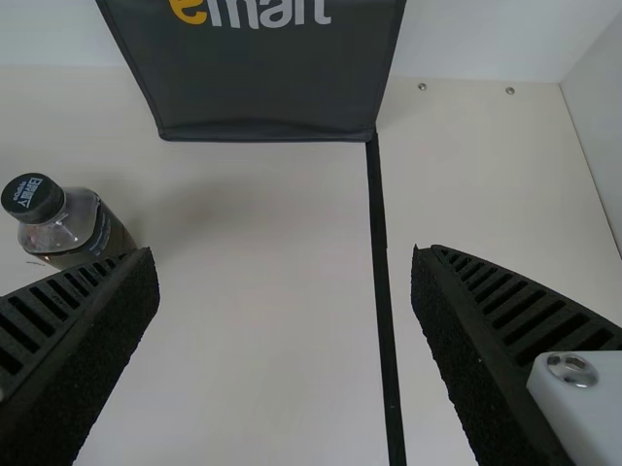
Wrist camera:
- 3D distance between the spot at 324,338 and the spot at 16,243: 38.5 cm.
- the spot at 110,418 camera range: 37.9 cm.
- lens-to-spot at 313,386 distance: 40.1 cm.
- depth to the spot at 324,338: 42.2 cm.
